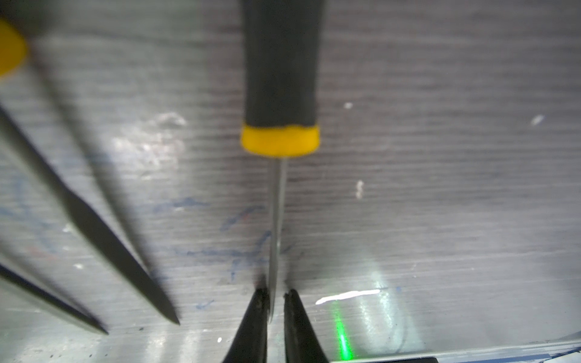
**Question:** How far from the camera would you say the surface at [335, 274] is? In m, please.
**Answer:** 0.087

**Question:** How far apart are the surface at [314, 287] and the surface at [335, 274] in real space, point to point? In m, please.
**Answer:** 0.014

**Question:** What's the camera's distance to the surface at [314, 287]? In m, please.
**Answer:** 0.094

